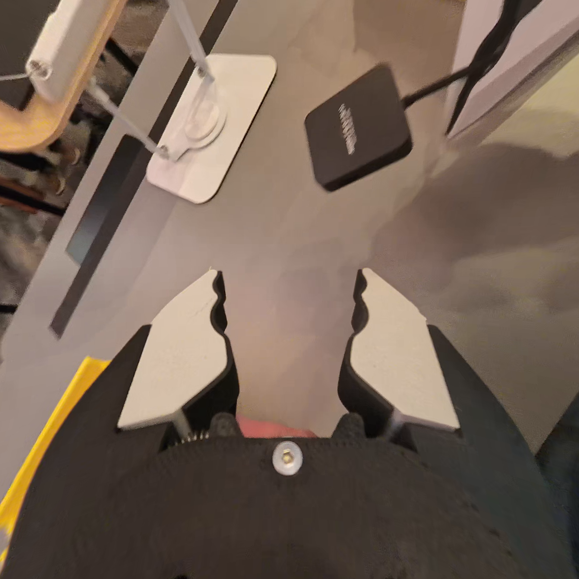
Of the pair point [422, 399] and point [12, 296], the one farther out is point [12, 296].
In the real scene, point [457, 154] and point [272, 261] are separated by 8 in, point to point.
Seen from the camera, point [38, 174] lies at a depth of 85 in.
